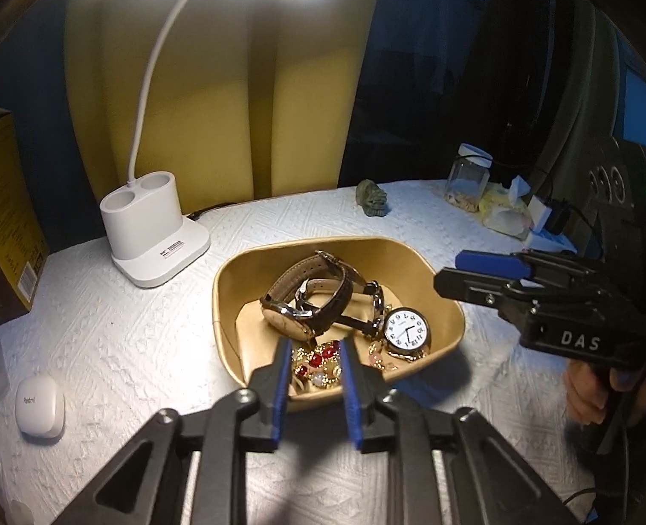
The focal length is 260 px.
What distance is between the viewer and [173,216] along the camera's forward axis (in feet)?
0.831

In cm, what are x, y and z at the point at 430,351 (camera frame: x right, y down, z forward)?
(8.6, 7.0, 18.9)

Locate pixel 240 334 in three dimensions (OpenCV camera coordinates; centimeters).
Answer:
(-6.3, 5.5, 18.8)

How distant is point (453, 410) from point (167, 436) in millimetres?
198

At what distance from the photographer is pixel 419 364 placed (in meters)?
0.135

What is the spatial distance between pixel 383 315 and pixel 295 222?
17.8cm

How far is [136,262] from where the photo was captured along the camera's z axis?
0.219 metres

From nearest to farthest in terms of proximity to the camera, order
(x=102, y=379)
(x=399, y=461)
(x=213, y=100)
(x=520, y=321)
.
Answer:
(x=399, y=461) → (x=520, y=321) → (x=102, y=379) → (x=213, y=100)

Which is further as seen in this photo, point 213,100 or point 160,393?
point 213,100

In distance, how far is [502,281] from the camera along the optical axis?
0.118m

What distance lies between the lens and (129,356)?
15.6cm

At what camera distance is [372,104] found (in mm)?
640

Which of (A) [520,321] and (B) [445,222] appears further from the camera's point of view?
(B) [445,222]

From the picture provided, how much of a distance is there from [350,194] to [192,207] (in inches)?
9.28

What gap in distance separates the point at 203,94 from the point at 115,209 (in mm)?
155

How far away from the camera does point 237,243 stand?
0.281 meters

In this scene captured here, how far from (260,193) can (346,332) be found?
262mm

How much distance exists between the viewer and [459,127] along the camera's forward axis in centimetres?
87.1

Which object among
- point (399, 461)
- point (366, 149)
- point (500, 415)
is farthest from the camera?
point (366, 149)

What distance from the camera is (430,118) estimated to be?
2.475ft

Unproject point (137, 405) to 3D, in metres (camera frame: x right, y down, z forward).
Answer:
(-0.131, 0.100, 0.130)

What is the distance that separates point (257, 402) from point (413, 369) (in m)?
0.096

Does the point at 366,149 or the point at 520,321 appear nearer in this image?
the point at 520,321
